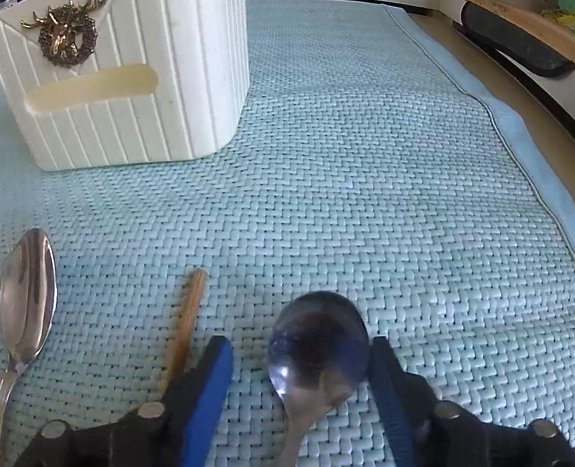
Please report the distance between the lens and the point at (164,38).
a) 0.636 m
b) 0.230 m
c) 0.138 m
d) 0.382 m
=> c)
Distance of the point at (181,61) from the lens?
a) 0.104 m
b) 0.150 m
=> b)
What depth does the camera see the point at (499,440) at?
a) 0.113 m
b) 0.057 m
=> b)
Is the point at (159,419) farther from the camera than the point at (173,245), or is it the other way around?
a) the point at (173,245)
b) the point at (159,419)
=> a)
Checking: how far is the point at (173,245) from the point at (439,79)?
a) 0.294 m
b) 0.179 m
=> a)
